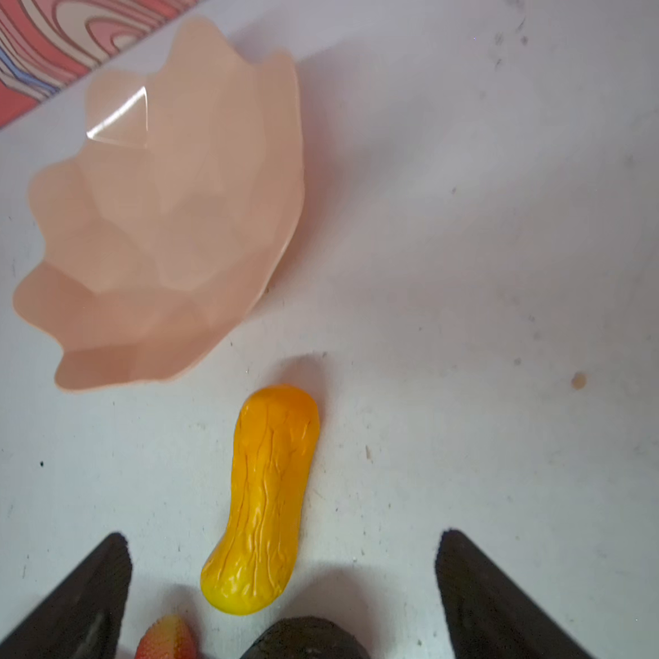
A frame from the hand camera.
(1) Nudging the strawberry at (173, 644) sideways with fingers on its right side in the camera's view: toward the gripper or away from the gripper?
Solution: away from the gripper
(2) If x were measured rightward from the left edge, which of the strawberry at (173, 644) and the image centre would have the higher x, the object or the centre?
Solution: the centre
